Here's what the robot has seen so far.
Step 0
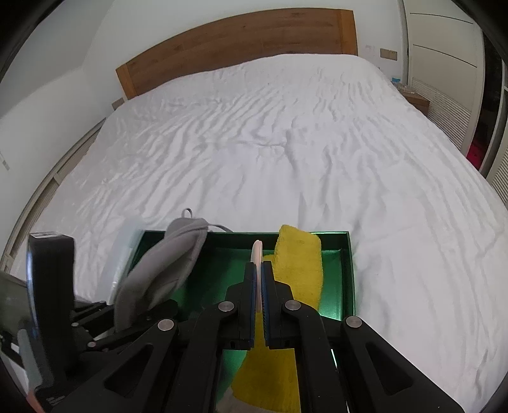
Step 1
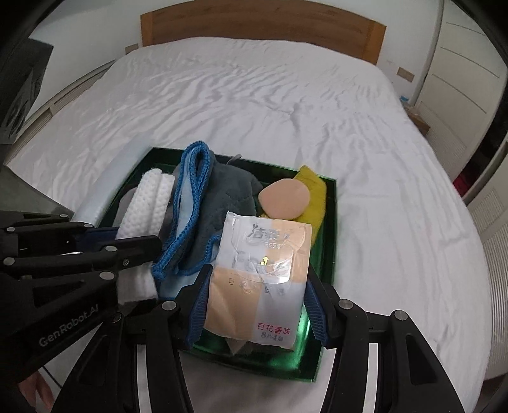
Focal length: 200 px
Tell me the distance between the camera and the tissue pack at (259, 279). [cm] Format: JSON {"result_cm": 9.5}
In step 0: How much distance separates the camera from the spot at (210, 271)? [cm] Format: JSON {"result_cm": 21.8}
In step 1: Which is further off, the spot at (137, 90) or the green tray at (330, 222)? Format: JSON {"result": "spot at (137, 90)"}
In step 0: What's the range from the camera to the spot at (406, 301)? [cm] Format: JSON {"result_cm": 13.8}
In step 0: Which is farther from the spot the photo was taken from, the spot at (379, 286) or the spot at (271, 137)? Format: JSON {"result": "spot at (271, 137)"}
